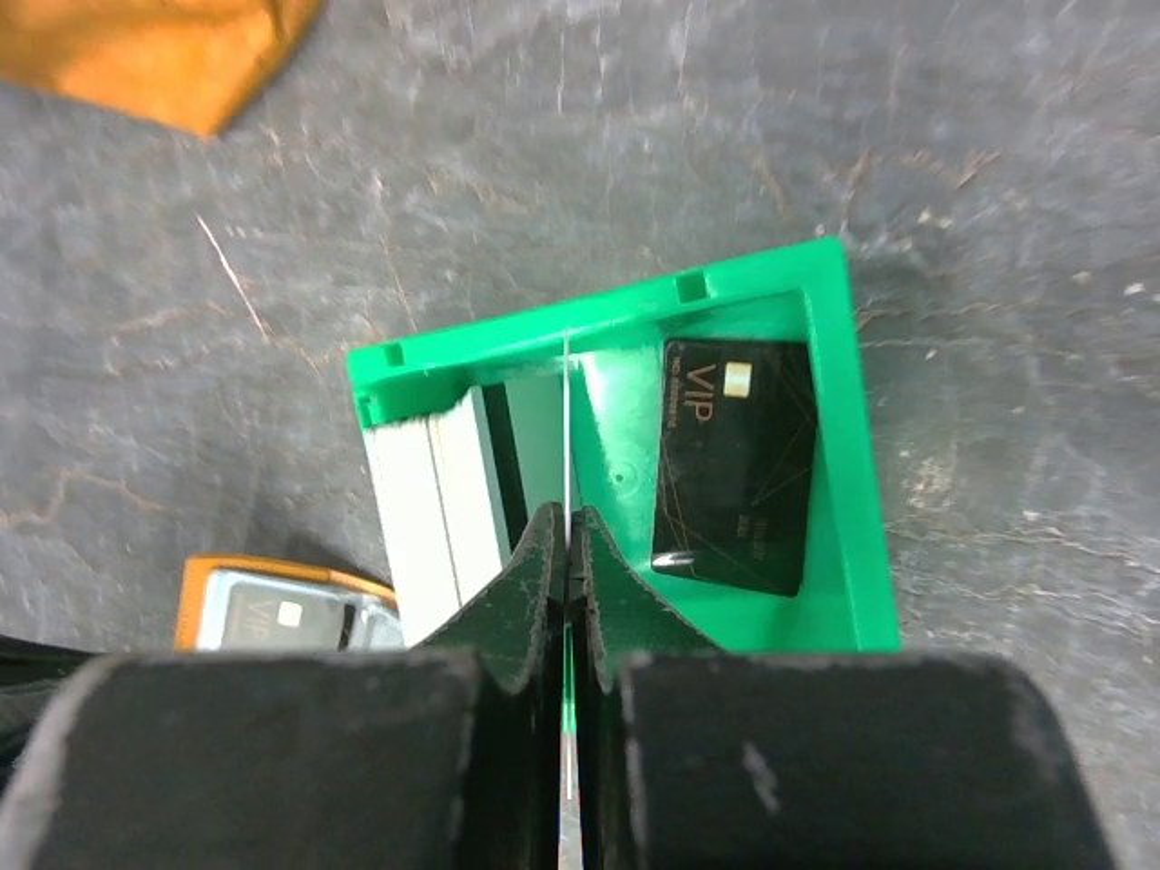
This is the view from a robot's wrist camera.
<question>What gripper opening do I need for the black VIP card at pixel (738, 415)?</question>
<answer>About 5.2 cm, judging by the image.</answer>
